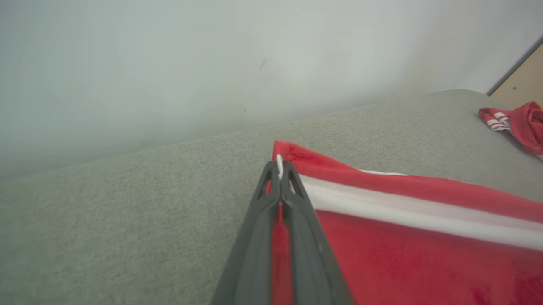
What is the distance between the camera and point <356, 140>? About 24.0 cm
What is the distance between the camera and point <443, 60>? About 50.0 cm
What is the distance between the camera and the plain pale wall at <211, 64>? About 27.8 cm
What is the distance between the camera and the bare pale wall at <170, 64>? About 25.6 cm
